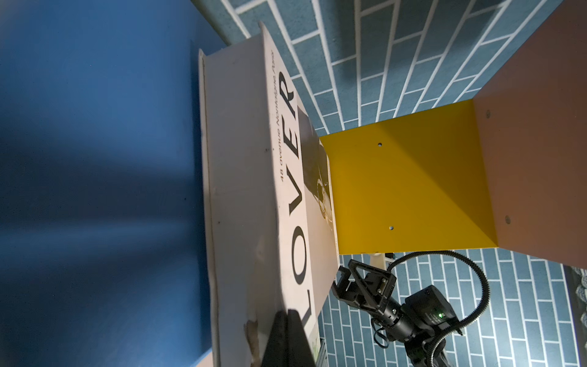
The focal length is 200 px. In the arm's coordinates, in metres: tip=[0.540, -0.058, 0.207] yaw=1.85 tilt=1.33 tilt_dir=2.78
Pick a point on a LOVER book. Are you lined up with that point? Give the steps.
LOVER book: pixel (241, 191)
Going straight down, the gripper lands at: (252, 319)
Offset right in the picture ≈ -0.017 m
Offset up in the picture ≈ 0.056 m
Picture right, in the arm's axes = (cos(yaw), sin(yaw)) = (cos(1.85), sin(1.85)) = (-0.276, 0.961)
Picture up, in the arm's axes = (-sin(yaw), cos(yaw)) = (-0.961, -0.276)
Move = offset right × picture right + offset up × picture up = -0.017 × (-0.276, 0.961) + 0.056 × (-0.961, -0.276) = (-0.049, -0.032) m
Goal = tip + move = (0.540, -0.058) + (-0.049, -0.032) = (0.491, -0.090) m
Length of the move = √((-0.049)² + (-0.032)²) = 0.059 m
Lined up (within 0.02 m)? 0.059 ≥ 0.02, so no
